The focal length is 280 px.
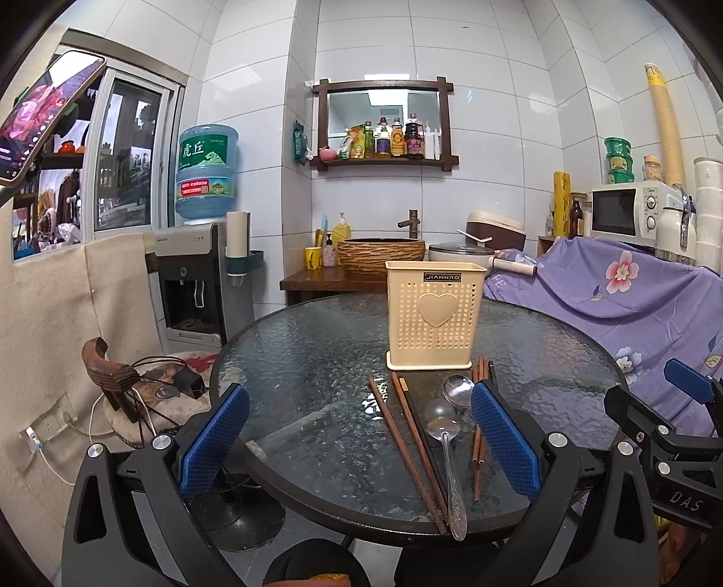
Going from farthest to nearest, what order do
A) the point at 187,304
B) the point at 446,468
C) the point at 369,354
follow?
1. the point at 187,304
2. the point at 369,354
3. the point at 446,468

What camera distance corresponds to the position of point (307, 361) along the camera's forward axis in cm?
44.2

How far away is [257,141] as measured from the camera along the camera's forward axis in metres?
0.995

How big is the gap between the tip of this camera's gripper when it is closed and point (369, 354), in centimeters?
34.2

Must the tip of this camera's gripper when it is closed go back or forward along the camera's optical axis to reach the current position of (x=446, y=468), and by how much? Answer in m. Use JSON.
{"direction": "forward", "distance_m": 0.084}

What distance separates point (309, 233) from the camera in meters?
1.443

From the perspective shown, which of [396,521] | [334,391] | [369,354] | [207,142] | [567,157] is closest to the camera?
[396,521]

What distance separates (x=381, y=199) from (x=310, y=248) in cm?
45.7

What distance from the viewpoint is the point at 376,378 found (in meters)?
0.393

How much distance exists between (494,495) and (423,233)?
1361 mm

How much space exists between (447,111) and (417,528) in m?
1.631

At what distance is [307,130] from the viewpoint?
1241mm

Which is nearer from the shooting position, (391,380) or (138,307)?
(391,380)

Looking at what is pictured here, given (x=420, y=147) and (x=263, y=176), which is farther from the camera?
(x=420, y=147)

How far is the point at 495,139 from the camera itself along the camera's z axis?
1207mm

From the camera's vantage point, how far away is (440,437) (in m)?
0.245

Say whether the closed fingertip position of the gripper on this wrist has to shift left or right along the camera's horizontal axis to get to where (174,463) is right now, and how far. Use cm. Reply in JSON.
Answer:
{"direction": "left", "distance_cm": 5.7}

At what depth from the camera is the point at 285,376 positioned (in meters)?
0.392

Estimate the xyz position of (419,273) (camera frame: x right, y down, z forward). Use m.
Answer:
(0.078, -0.040, 0.366)

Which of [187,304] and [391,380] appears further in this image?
[187,304]

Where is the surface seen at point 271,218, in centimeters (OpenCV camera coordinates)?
(-37.5, -35.8, 108.7)

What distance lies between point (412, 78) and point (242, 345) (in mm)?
1594

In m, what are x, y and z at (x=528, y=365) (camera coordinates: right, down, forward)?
(0.281, 0.104, 0.398)

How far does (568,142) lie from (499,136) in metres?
0.449

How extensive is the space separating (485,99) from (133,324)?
2.041 m

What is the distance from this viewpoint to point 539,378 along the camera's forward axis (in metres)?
0.354

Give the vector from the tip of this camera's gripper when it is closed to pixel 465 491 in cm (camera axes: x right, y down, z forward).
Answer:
(9.2, 13.0, 5.9)
